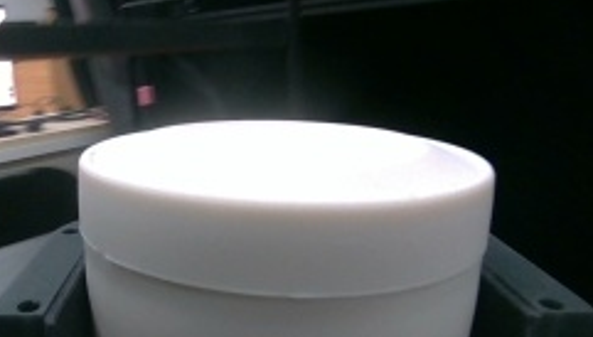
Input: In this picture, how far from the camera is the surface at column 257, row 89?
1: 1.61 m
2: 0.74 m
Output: 1
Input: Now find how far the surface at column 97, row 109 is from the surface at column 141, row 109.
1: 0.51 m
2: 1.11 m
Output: 1
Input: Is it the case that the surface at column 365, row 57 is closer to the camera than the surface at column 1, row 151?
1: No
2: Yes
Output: 2
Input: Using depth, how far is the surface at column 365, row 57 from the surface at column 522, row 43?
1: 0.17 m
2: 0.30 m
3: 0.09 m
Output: 2
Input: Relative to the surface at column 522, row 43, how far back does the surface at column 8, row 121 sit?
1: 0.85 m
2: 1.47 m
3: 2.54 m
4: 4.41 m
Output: 1
